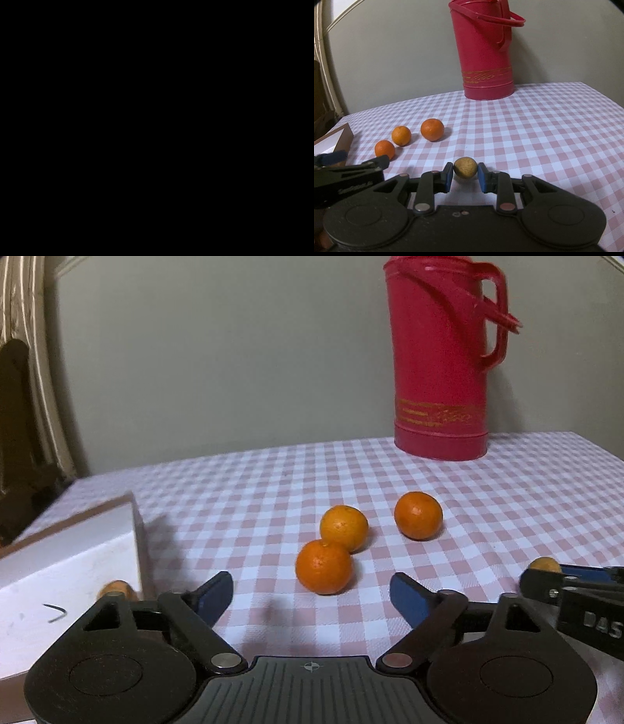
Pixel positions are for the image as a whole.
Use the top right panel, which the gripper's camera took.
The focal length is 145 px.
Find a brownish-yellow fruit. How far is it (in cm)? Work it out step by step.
Pixel: (465, 167)
Endpoints: (465, 156), (465, 178)
Size in pixels = 178 − 156 = 22 px
True size ≈ 2.2 cm
Depth = focal length × true size ÷ size in pixels = 145 × 2.2 ÷ 22 = 14.5 cm
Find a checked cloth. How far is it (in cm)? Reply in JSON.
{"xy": [546, 135], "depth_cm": 21.2}
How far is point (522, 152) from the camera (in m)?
0.194
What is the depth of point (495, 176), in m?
0.101
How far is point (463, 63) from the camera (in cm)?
36.4
